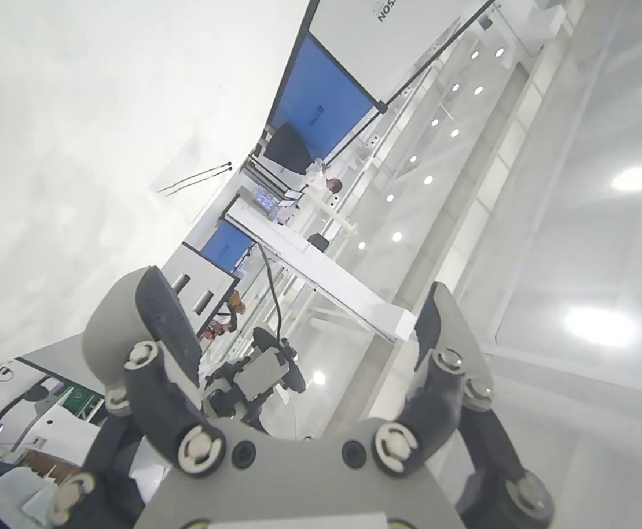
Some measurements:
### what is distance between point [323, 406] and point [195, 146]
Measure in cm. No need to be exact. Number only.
364

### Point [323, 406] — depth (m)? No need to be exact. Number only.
3.41

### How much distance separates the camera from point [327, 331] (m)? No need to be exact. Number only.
4.01

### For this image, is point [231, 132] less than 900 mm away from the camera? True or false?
True.

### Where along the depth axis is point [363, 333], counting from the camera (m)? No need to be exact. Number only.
3.50

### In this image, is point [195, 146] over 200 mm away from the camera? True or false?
True.

